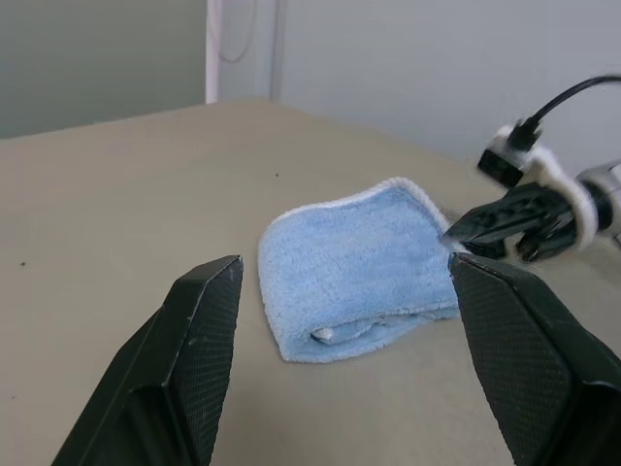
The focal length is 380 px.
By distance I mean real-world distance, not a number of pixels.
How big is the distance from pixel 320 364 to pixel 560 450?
183 mm

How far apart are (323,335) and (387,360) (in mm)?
46

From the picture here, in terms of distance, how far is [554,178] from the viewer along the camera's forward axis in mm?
282

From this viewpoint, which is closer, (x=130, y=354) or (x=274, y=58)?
(x=130, y=354)

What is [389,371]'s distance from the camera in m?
0.238

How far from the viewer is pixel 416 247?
303 millimetres

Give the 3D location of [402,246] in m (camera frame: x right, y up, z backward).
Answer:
(0.073, -0.009, -0.304)

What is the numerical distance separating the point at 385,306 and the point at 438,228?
0.297 feet

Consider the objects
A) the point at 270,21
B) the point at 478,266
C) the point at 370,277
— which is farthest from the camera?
the point at 270,21

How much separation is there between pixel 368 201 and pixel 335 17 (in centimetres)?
67.9

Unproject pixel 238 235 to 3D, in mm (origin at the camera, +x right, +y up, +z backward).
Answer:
(-66, -1, -348)

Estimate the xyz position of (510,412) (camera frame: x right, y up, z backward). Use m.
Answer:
(0.039, -0.035, -0.074)

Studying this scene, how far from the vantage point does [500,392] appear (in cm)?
7.8

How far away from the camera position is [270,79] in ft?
3.177

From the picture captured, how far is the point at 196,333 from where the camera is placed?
6.9cm

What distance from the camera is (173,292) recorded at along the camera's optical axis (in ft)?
0.246

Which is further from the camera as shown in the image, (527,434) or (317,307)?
(317,307)

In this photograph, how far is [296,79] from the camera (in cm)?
94.0

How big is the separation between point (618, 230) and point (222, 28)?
0.931 meters

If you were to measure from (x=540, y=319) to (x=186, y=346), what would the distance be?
2.42 inches

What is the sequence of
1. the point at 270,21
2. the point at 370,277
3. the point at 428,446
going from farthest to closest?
the point at 270,21 → the point at 370,277 → the point at 428,446

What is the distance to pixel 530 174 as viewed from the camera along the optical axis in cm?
29.3

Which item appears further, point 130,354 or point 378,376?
point 378,376
